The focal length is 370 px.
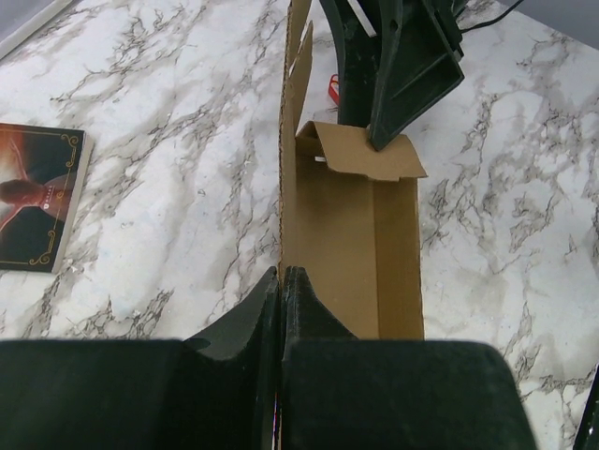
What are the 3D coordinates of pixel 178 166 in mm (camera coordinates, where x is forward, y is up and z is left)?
(386, 67, 132)

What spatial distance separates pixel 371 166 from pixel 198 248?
0.188m

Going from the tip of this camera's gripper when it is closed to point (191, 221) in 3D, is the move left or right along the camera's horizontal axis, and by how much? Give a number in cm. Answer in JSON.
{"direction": "left", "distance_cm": 10.4}

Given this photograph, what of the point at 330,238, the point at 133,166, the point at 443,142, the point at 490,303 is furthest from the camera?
the point at 443,142

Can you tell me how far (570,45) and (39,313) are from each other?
0.691 metres

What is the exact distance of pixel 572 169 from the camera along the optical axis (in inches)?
16.42

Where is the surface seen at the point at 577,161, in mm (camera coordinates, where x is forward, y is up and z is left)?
(420, 79, -318)

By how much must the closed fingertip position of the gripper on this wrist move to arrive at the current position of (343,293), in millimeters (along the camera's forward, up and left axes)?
(174, -38, -43)

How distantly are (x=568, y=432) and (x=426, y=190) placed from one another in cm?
25.5

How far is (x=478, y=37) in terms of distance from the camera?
476mm

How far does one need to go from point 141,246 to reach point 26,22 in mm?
328

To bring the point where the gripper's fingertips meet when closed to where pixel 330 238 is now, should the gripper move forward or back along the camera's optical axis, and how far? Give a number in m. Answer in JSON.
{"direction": "forward", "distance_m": 0.175}

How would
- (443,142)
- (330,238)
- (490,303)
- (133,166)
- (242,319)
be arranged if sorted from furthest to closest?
(443,142) > (133,166) > (490,303) > (330,238) > (242,319)

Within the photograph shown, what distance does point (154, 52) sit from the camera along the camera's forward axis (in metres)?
0.435

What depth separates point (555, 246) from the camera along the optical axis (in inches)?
15.09

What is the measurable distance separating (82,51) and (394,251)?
425mm

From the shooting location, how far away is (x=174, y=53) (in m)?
0.436

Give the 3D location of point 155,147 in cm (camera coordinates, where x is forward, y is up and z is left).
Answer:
(39.2, 8.8, 15.8)

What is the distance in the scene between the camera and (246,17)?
46.2cm

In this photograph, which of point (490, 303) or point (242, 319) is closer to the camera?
point (242, 319)

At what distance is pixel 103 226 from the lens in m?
0.359

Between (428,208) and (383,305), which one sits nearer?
(383,305)

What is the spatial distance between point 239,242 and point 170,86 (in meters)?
0.206

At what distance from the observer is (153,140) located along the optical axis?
39.5cm

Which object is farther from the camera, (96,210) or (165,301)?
(96,210)

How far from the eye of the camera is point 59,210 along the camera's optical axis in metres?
0.350

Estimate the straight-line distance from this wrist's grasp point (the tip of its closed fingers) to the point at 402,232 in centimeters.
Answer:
19.1
